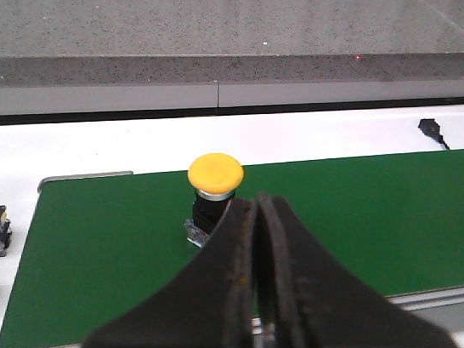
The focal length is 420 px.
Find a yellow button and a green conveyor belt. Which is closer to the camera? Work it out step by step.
Yellow button: pixel (215, 174), depth ≈ 29.6 cm
Green conveyor belt: pixel (411, 220), depth ≈ 36.9 cm
Compare the depths: 29.6 < 36.9
Closer to the camera: yellow button
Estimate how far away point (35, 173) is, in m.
0.47
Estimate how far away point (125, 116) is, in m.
0.57
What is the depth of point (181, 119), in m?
0.57
